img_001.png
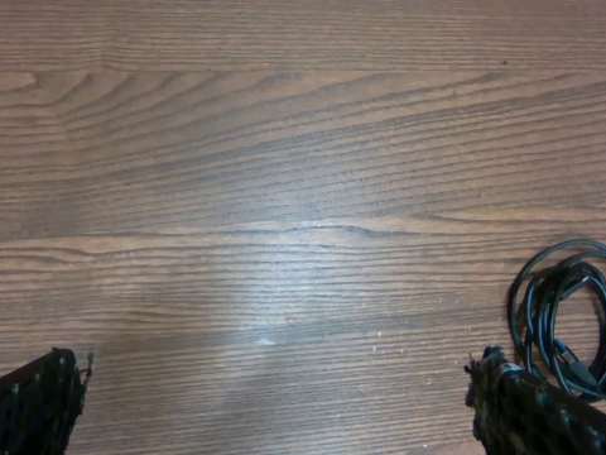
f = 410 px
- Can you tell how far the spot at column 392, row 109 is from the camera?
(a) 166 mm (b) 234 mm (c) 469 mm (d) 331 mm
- d
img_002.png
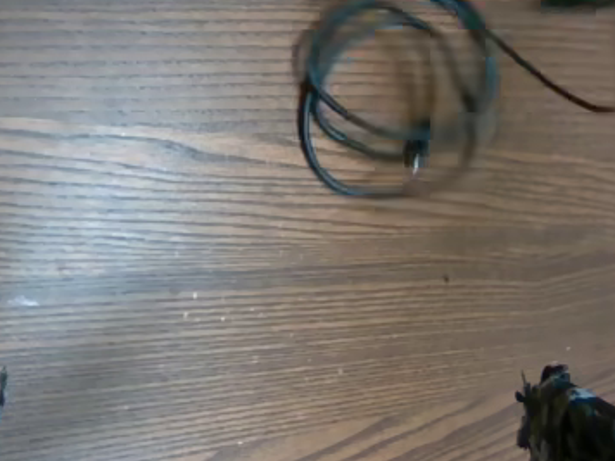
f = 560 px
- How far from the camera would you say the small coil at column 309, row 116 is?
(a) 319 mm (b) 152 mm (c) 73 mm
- a
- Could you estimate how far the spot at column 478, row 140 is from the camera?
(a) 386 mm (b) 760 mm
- a
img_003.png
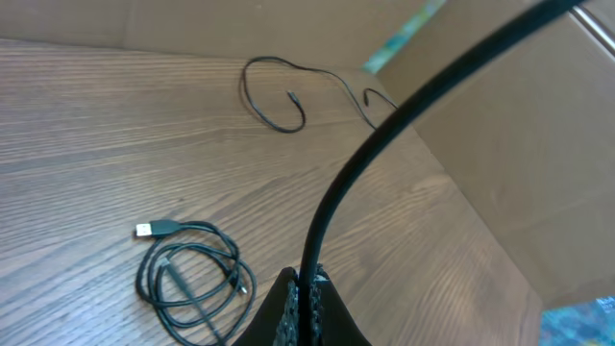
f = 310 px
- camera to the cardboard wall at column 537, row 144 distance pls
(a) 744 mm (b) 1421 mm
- a
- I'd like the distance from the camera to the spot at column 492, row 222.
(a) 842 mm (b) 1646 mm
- a
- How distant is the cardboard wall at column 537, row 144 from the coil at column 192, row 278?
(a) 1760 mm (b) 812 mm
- b
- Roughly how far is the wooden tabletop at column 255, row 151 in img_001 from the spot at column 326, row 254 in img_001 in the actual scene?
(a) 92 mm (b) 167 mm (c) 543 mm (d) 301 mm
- a
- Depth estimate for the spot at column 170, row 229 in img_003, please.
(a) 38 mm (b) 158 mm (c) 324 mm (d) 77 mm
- c
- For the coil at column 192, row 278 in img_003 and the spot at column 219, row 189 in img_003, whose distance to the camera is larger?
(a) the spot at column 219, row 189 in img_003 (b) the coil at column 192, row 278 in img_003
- a
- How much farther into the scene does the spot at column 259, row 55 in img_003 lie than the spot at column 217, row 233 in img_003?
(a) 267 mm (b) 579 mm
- a
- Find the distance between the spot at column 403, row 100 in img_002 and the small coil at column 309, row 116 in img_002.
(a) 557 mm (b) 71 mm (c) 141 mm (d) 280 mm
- b
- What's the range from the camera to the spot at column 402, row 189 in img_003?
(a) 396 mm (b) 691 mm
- b
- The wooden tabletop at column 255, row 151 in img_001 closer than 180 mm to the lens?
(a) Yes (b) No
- b
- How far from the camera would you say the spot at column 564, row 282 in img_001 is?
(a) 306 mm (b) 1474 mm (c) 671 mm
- a
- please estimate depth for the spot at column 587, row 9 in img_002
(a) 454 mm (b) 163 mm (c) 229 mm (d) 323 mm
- a
